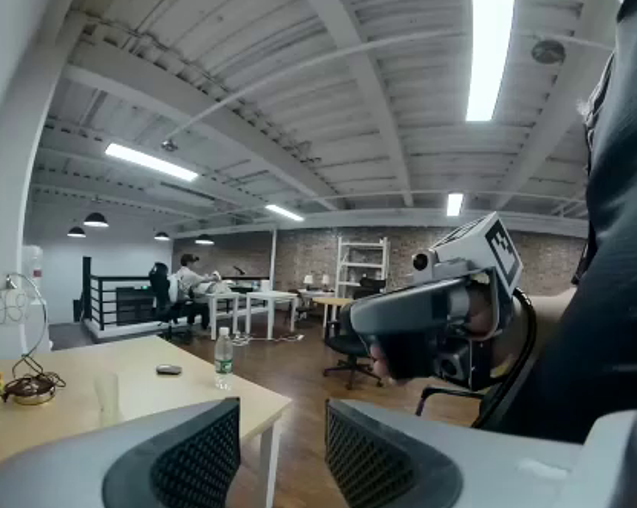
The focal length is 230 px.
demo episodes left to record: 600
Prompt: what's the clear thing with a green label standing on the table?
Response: It's a plastic water bottle.

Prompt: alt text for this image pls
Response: Fisheye view of an open office with a wood floor, desks and a brick wall, with gripper jaws in the foreground.

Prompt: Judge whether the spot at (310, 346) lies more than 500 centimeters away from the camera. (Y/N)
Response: N

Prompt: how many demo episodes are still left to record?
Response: 600 episodes

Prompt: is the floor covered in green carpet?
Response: No, it's brown wood flooring.

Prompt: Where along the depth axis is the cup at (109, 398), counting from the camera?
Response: 41 centimeters

